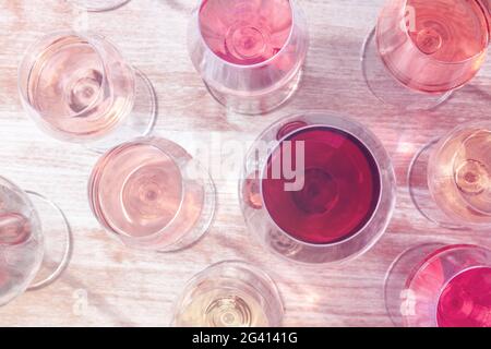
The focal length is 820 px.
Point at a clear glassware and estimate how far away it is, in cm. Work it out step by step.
Pixel: (318, 189)
Edges: (241, 177), (395, 200)
Size in pixels = √((395 - 241)² + (200 - 177)²) = 156 px
Actual size ≈ 10.2 cm
Depth = focal length × actual size / size in pixels = 820 × 10.2 / 156 = 53.6 cm
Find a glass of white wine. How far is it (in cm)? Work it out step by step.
Pixel: (85, 91)
Edges: (23, 59), (153, 125)
Size in pixels = √((153 - 23)² + (125 - 59)²) = 146 px
Actual size ≈ 10.2 cm
Depth = focal length × actual size / size in pixels = 820 × 10.2 / 146 = 57.3 cm
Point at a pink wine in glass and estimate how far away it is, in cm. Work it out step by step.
Pixel: (151, 195)
Edges: (95, 166), (206, 225)
Size in pixels = √((206 - 95)² + (225 - 166)²) = 126 px
Actual size ≈ 8.7 cm
Depth = focal length × actual size / size in pixels = 820 × 8.7 / 126 = 56.6 cm
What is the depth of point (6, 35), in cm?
58.8
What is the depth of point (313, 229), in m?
0.530
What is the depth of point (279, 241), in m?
0.520
